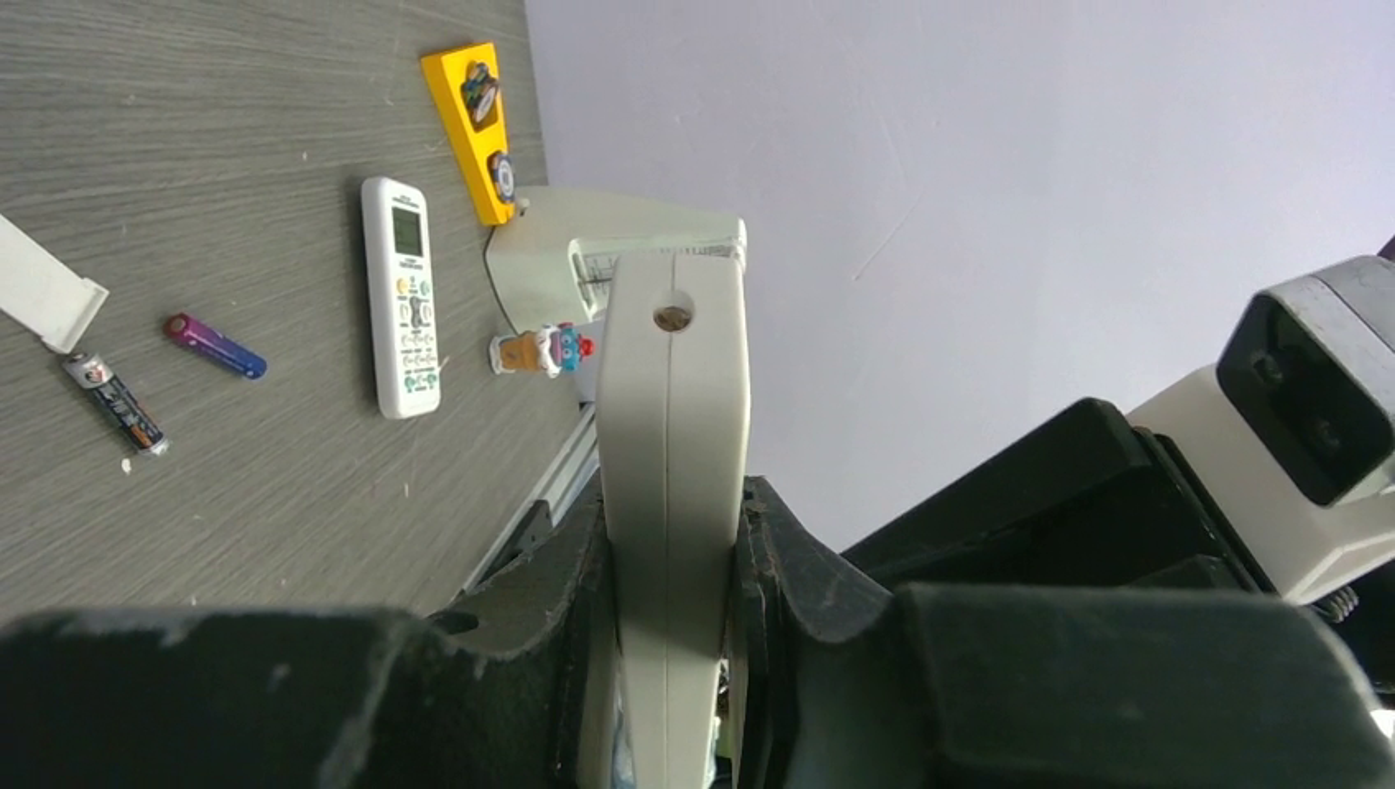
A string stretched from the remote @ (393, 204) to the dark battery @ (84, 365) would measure 7.5in.
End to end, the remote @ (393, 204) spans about 5.2in.
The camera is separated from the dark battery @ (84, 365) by 9.0in.
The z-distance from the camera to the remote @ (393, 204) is 15.4in.
